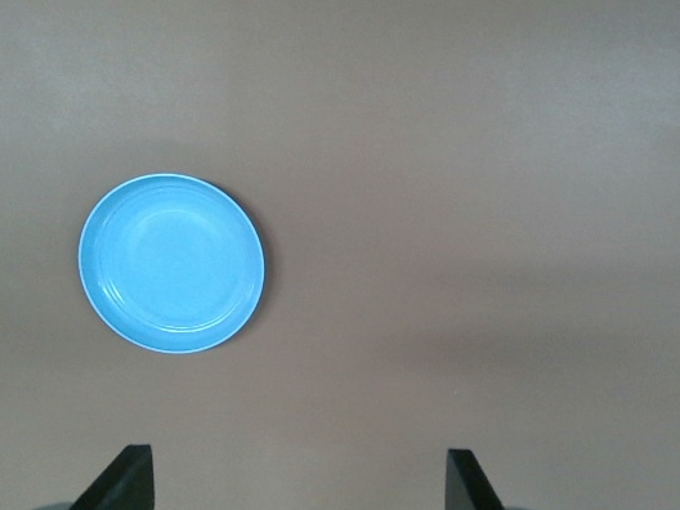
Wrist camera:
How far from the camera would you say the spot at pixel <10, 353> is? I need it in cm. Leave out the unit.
57.1
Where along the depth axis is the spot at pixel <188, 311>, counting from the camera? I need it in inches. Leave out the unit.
22.2
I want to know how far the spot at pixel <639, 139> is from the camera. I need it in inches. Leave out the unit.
21.8
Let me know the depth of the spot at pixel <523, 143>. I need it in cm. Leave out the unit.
54.9
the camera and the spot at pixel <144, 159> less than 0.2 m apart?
no
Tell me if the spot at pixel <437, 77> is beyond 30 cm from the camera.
yes
